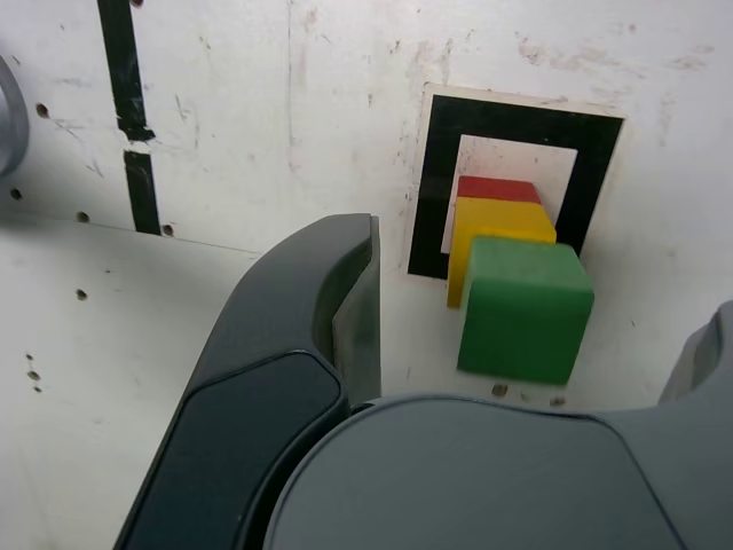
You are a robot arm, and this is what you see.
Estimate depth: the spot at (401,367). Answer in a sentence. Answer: From the lens, the spot at (401,367) is about 0.320 metres away.
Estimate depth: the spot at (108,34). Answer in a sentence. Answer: From the lens, the spot at (108,34) is about 0.254 metres away.
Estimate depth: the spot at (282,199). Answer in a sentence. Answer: From the lens, the spot at (282,199) is about 0.280 metres away.
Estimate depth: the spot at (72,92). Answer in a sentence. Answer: From the lens, the spot at (72,92) is about 0.274 metres away.
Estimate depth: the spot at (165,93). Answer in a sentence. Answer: From the lens, the spot at (165,93) is about 0.264 metres away.
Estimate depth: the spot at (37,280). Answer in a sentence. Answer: From the lens, the spot at (37,280) is about 0.348 metres away.
